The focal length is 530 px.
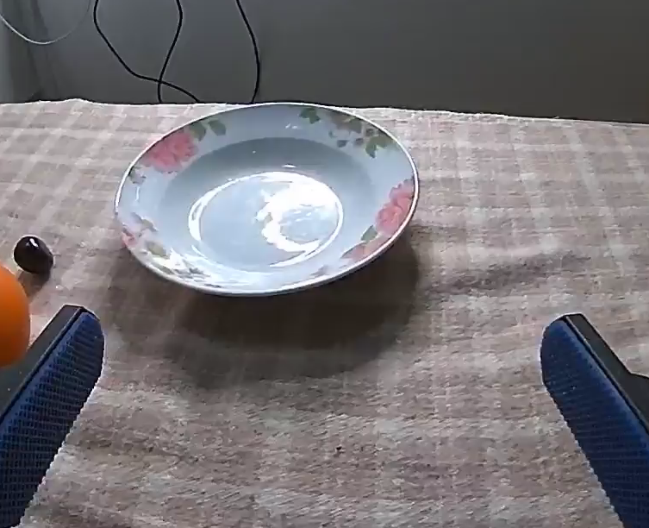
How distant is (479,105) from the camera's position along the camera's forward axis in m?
0.71

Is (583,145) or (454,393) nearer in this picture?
(454,393)

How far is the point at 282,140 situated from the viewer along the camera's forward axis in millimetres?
361

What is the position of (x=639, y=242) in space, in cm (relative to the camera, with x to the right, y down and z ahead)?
(20.4, -0.5, 30.3)

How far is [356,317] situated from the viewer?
10.88 inches

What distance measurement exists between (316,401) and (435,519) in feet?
0.25

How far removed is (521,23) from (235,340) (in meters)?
0.58

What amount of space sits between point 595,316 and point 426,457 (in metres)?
0.13

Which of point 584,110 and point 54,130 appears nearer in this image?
point 54,130

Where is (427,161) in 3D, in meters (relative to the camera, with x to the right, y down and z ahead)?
(0.075, -0.073, 0.374)

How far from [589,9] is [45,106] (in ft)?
2.22

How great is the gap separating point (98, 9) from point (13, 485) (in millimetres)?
733

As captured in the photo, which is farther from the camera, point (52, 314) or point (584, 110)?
point (584, 110)

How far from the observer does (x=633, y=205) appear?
0.33 metres

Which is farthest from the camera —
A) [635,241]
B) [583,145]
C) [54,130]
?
[54,130]

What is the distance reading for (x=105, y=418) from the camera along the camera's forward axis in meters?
0.23

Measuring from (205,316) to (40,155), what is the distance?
23.6 centimetres

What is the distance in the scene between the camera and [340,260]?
27.3 centimetres

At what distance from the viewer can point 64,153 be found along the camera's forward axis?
15.46 inches

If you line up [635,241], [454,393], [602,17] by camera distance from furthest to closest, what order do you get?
1. [602,17]
2. [635,241]
3. [454,393]

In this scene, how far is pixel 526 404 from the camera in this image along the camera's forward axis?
0.23 metres

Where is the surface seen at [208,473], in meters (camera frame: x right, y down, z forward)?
(-0.049, 0.092, 0.213)

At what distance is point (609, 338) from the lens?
253mm
